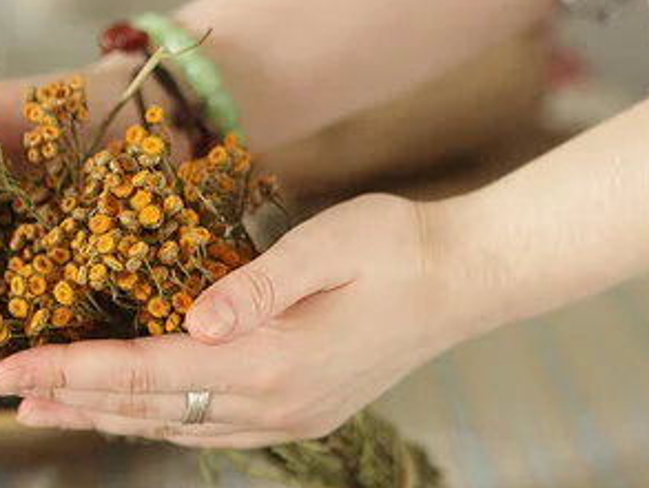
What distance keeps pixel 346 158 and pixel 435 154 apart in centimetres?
12

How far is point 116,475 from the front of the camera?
941 mm

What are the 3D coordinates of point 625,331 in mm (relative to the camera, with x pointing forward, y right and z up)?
(1173, 249, -73)

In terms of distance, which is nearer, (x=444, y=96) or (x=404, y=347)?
(x=404, y=347)

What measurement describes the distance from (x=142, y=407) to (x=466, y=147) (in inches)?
28.1

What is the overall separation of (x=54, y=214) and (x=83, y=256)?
2.3 inches

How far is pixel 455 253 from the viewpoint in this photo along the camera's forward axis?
728 mm

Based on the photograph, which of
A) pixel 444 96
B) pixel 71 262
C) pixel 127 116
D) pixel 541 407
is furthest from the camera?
pixel 444 96

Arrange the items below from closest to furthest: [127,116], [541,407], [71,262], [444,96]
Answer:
[71,262] < [127,116] < [541,407] < [444,96]

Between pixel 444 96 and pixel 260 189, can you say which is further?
pixel 444 96

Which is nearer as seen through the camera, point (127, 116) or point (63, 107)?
point (63, 107)

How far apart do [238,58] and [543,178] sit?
24 centimetres

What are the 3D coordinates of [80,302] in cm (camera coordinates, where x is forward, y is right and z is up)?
(68, -12, -3)

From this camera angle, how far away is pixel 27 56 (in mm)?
1955

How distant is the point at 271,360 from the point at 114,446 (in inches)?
12.7

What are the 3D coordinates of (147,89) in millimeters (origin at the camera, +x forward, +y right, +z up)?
(836, -108, 94)

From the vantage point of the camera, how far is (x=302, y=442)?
80 centimetres

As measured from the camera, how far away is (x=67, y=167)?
0.71 meters

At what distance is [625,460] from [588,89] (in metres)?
0.91

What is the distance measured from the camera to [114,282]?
0.66 metres

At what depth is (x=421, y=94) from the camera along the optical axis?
4.28 feet

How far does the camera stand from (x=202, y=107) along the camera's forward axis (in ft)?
2.77

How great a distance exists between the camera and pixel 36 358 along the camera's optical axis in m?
0.67
